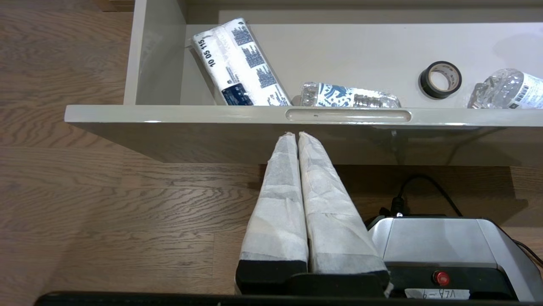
Q: Is the spot at pixel (450, 85) farther from the camera than the spot at pixel (133, 279)?
[A] Yes
[B] No
A: B
Q: which is deeper the spot at pixel (34, 30) or the spot at pixel (478, 55)
[A] the spot at pixel (478, 55)
[B] the spot at pixel (34, 30)
A: B
Q: How much is the distance from the spot at pixel (255, 177) to the spot at pixel (463, 76)?
[A] 31.6 cm
[B] 57.6 cm
A: B
